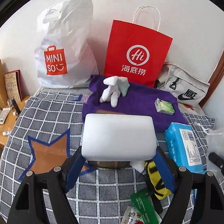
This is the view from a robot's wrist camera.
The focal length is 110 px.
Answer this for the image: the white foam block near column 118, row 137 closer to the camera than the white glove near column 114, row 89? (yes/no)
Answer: Yes
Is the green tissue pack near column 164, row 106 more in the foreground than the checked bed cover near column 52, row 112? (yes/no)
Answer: No
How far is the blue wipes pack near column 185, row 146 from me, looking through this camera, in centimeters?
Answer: 22.0 cm
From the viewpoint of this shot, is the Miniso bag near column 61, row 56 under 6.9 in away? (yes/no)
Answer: No
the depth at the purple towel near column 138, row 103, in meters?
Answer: 0.387 m
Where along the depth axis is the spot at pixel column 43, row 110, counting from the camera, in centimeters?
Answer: 29.5 cm
